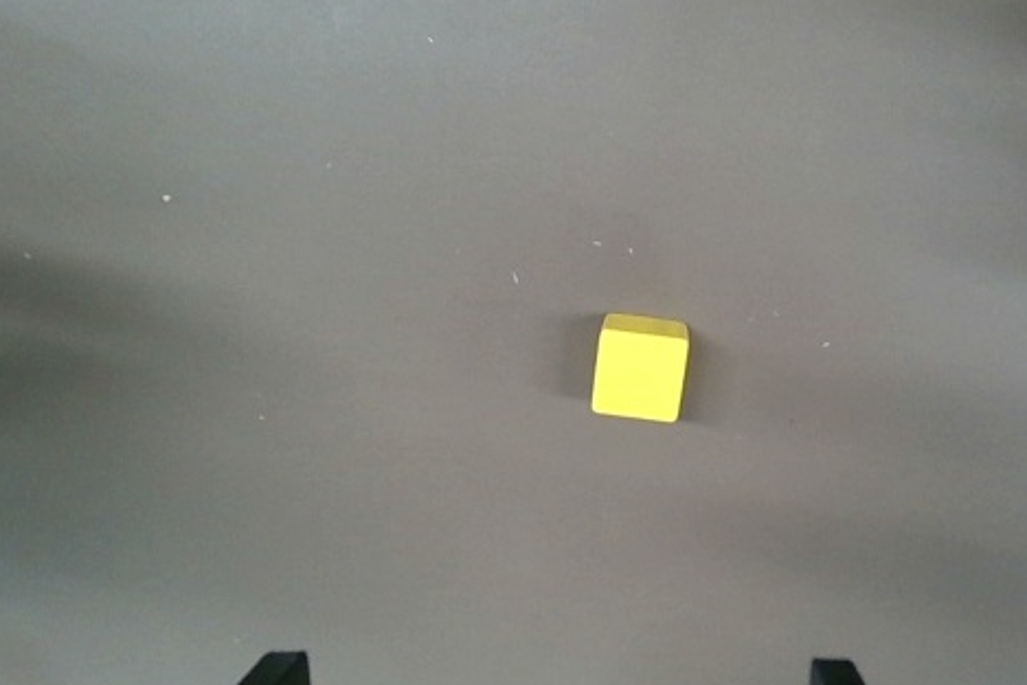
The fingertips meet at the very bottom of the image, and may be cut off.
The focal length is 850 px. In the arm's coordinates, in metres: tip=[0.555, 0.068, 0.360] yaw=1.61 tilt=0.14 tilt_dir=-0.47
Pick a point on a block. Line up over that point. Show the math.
Block: pixel (641, 365)
Where the gripper would land: (636, 345)
Gap right in the picture ≈ 0.003 m
Gap up in the picture ≈ -0.011 m
Picture right, in the arm's axes = (cos(yaw), sin(yaw)) = (cos(1.61), sin(1.61)) = (-0.039, 0.999)
Picture up, in the arm's axes = (-sin(yaw), cos(yaw)) = (-0.999, -0.039)
Move = gap right · picture right + gap up · picture up = 0.003 · (-0.039, 0.999) + (-0.011) · (-0.999, -0.039) = (0.011, 0.003) m
New position = tip + move = (0.555, 0.068) + (0.011, 0.003) = (0.566, 0.071) m
Distance to move = √(0.011² + 0.003²) = 0.011 m
Lined up to begin with (within 0.02 m)? 0.011 < 0.02, so yes
